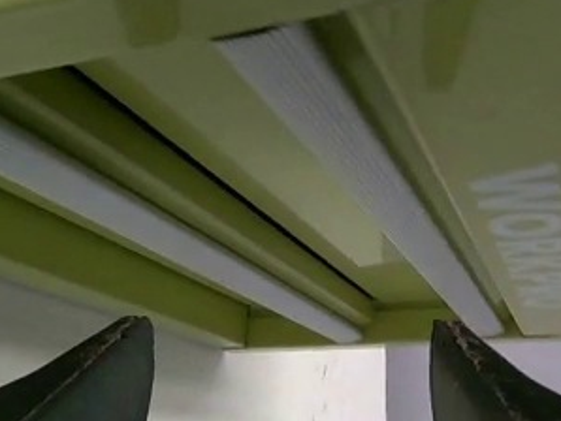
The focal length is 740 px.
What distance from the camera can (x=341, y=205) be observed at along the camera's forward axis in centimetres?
20.7

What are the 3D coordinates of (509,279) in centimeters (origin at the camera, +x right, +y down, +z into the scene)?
(6.7, 2.0, 21.4)

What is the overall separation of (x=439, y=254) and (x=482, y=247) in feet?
0.05

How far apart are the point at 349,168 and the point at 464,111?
0.03m

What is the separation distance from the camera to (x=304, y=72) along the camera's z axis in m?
0.11

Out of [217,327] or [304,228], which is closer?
[304,228]

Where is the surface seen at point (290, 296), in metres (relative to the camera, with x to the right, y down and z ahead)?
(0.004, 0.030, 0.255)

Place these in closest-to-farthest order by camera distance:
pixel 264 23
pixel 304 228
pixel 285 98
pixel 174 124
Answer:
1. pixel 264 23
2. pixel 285 98
3. pixel 174 124
4. pixel 304 228

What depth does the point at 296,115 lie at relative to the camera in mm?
120

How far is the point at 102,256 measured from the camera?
255 mm

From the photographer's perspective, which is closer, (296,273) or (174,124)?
(174,124)

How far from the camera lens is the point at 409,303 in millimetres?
320

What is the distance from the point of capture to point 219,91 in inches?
5.74

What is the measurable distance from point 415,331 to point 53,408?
242mm

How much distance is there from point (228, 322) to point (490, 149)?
22.6 centimetres

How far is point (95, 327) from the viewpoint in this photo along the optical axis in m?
0.28

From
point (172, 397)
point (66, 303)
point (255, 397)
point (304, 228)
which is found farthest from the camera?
point (255, 397)

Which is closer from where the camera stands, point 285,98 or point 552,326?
point 285,98

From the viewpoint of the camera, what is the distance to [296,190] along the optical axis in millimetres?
197

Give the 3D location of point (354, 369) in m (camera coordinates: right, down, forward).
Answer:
(0.058, 0.124, 0.567)

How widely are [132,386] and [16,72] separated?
0.189ft

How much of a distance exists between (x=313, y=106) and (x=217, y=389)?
264 millimetres

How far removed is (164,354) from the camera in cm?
31.9
